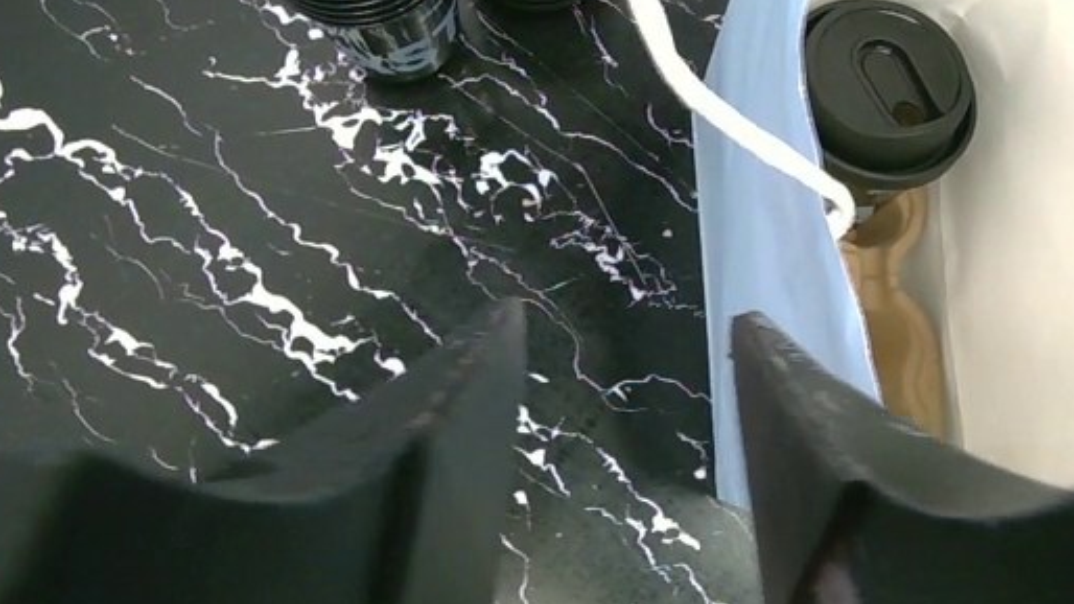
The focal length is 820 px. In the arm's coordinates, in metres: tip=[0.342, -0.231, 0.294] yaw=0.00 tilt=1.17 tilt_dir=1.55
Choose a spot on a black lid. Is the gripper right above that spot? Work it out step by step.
Black lid: at (886, 74)
Going straight down, the gripper lands at: (606, 425)
Error right in the picture ≈ 0.113 m
Error up in the picture ≈ 0.136 m
Picture right, in the arm's axes = (cos(yaw), sin(yaw)) = (cos(0.00), sin(0.00)) = (1.000, 0.000)
Picture up, in the arm's axes = (-sin(yaw), cos(yaw)) = (0.000, 1.000)
Move = error right · picture right + error up · picture up = 0.113 · (1.000, 0.000) + 0.136 · (0.000, 1.000) = (0.113, 0.136) m
Goal = tip + move = (0.342, -0.231) + (0.113, 0.136) = (0.455, -0.095) m
Distance to move = √(0.113² + 0.136²) = 0.177 m
Lined up (within 0.02 m)? 0.177 ≥ 0.02, so no
